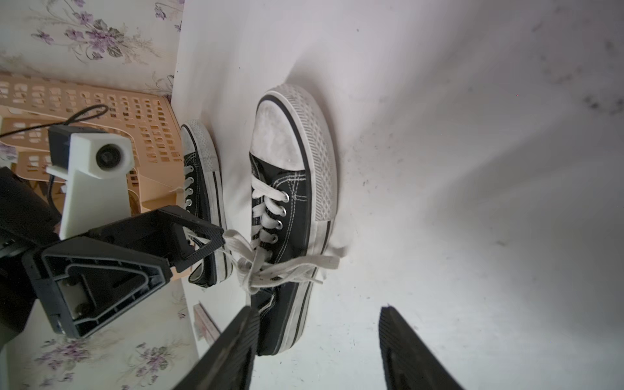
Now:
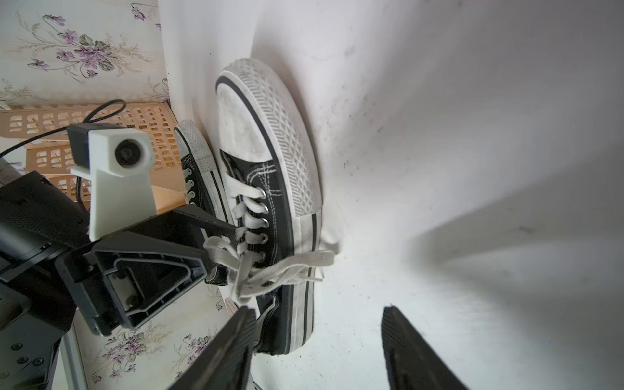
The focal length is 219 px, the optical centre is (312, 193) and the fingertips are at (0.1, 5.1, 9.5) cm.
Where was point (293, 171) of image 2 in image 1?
[320, 182]
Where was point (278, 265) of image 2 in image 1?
[289, 263]
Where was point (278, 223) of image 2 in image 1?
[294, 225]
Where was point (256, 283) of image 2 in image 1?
[267, 276]
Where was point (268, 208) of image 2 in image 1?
[288, 211]
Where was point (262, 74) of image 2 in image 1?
[307, 101]
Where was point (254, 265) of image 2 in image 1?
[265, 260]
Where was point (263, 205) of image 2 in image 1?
[282, 208]
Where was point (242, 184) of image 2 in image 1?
[269, 187]
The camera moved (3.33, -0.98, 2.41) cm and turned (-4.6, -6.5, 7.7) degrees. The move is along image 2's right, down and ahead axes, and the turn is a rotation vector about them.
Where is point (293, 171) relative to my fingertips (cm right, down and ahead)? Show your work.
Match in image 1: (320, 182)
Lens distortion: small
Without the rotation = (320, 182) rotated by (4.6, 6.5, -7.7) degrees = (342, 161)
Shift in x = 342 − 293 = 49 px
Pixels from centre = 342 − 312 = 30 px
Depth = (focal length × move right − pixels from centre × move ahead) / shift = (219 × 3.33 − 30 × 2.41) / 49 = (729.27 − 72.3) / 49 = 656.97 / 49 = 13.4 cm
Right of the camera = (x − centre x) × depth / focal length = (293 − 312) × 13.4 / 219 = -1.2 cm
Down from the camera = (y − centre y) × depth / focal length = (171 − 193) × 13.4 / 219 = -1.3 cm
Offset = (right, down, depth) − fingertips = (-1.2, -1.3, 13.4) − (0.1, 5.1, 9.5) = (-1.3, -6.4, 3.9) cm
Between the fingers? no
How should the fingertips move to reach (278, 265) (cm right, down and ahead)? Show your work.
Match in image 1: (289, 263)
Lens distortion: small
Without the rotation = (289, 263) rotated by (4.6, 6.5, -7.7) degrees = (322, 245)
Shift in x = 322 − 278 = 44 px
Pixels from centre = 322 − 312 = 10 px
Depth = (focal length × move right − pixels from centre × move ahead) / shift = (219 × 3.33 − 10 × 2.41) / 44 = (729.27 − 24.1) / 44 = 705.17 / 44 = 16.0 cm
Right of the camera ≈ -2.5 cm
Down from the camera ≈ 4.9 cm
Offset = (right, down, depth) − fingertips = (-2.5, 4.9, 16.0) − (0.1, 5.1, 9.5) = (-2.6, -0.2, 6.5) cm
Between the fingers? no
